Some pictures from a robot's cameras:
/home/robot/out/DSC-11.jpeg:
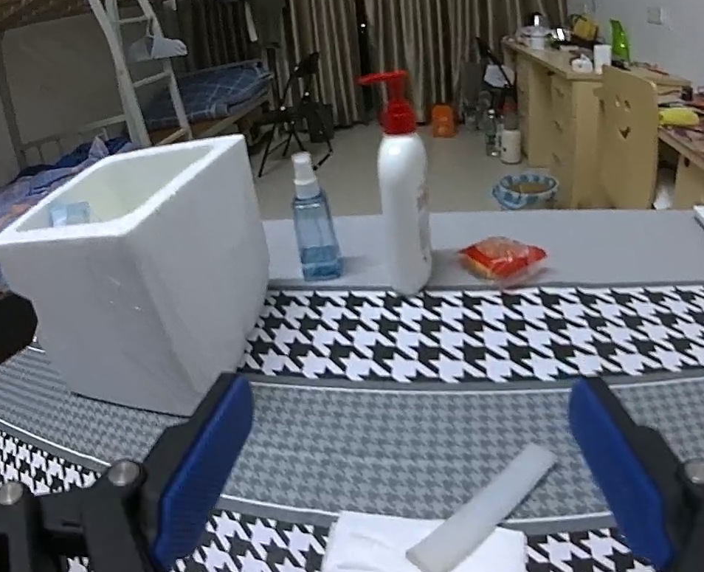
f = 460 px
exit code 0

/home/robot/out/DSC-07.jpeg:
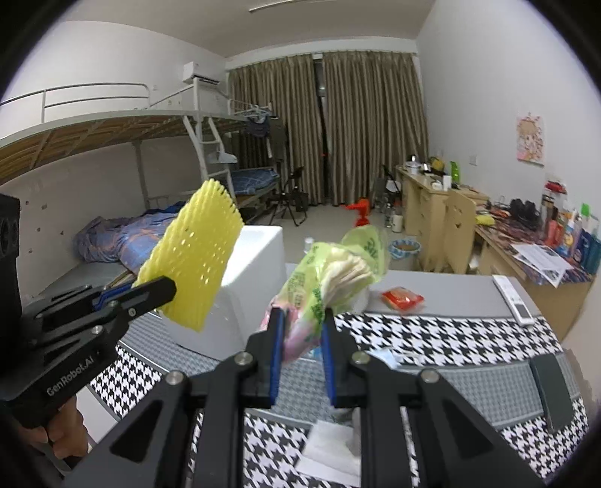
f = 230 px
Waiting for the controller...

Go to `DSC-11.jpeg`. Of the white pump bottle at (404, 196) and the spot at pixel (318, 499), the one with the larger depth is the white pump bottle at (404, 196).
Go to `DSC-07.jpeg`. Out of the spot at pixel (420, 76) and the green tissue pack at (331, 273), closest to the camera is the green tissue pack at (331, 273).
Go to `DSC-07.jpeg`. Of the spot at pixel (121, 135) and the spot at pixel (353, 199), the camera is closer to the spot at pixel (121, 135).
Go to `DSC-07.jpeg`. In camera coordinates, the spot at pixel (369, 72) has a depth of 269.3cm.
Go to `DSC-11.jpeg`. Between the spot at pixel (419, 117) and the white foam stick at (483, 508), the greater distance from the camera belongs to the spot at pixel (419, 117).
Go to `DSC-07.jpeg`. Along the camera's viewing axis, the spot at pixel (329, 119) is 323.7cm out.
